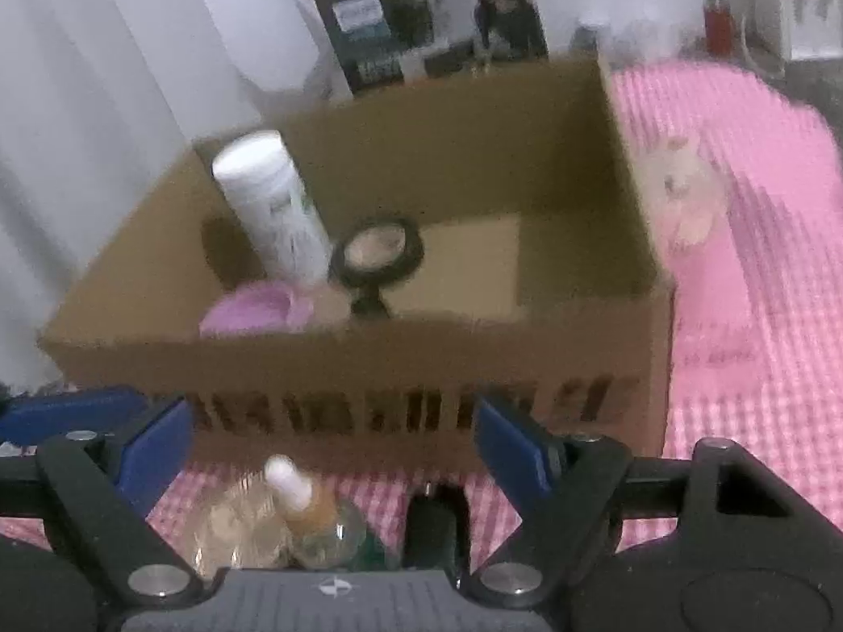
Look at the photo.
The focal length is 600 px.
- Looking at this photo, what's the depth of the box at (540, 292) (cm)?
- 34.7 centimeters
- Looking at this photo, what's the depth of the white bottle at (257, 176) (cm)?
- 37.9 centimeters
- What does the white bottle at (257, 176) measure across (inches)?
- 1.9 inches
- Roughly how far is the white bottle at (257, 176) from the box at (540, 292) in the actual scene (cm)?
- 19.0 centimeters
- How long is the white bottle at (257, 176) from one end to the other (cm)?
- 11.5 centimeters
